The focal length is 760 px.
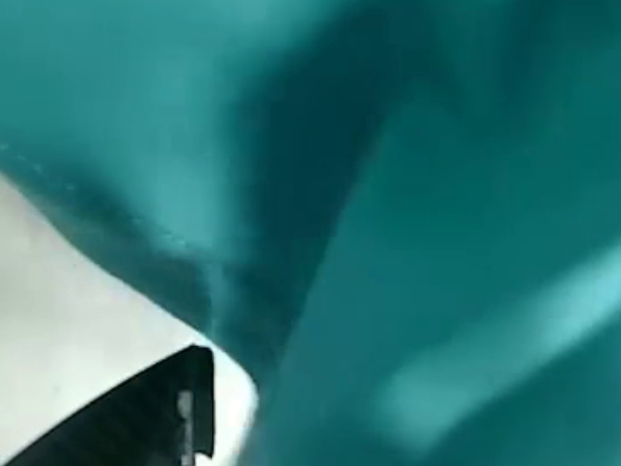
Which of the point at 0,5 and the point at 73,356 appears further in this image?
the point at 73,356

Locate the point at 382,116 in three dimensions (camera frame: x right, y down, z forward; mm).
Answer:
(10, -16, 107)

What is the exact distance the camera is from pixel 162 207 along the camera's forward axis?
0.114 m

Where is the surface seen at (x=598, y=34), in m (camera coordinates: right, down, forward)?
(0.037, -0.025, 0.102)

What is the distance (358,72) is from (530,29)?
0.073 feet

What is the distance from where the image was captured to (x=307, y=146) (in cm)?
11.0

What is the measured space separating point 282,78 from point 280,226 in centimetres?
2.4

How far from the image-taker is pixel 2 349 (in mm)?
133

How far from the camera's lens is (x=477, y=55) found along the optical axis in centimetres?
10.3

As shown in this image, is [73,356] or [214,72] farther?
[73,356]

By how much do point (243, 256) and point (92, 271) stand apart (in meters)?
0.025

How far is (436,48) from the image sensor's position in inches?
4.02

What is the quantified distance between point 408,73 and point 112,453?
0.065 m

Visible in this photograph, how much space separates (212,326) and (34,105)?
4.5cm

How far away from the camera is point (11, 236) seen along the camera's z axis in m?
0.118

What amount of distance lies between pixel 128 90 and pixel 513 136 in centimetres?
5.4

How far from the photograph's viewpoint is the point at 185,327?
129 mm

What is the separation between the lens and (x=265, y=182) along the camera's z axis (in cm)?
11.3

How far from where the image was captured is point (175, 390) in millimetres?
116

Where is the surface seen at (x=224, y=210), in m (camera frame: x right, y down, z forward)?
(-0.013, -0.003, 0.115)

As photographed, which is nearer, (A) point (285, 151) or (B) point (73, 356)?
(A) point (285, 151)
